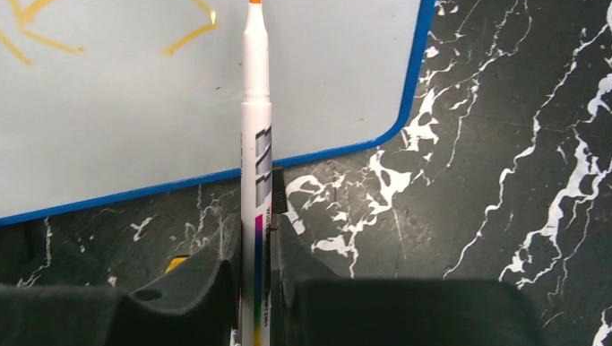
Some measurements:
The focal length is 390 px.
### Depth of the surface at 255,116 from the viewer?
About 4.9 inches.

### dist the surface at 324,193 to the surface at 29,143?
About 5.9 inches.

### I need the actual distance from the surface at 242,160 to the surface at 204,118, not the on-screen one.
About 2.0 inches.

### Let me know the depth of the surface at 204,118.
About 6.6 inches.

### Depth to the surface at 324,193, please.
About 9.1 inches.

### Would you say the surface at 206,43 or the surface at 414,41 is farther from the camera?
The surface at 414,41.

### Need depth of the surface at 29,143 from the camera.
About 6.2 inches.

